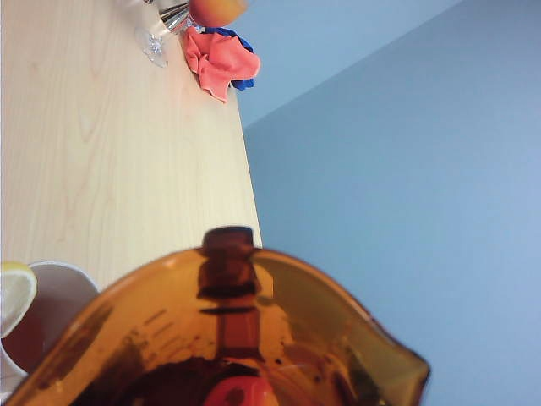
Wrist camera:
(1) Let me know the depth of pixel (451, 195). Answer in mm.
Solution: 1698 mm
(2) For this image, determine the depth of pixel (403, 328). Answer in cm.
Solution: 155.7 cm
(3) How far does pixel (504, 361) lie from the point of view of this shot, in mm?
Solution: 1353 mm
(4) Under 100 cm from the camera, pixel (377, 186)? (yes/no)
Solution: No
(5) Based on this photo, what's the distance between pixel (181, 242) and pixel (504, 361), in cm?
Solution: 134.7 cm
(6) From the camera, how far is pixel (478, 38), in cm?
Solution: 198.0 cm
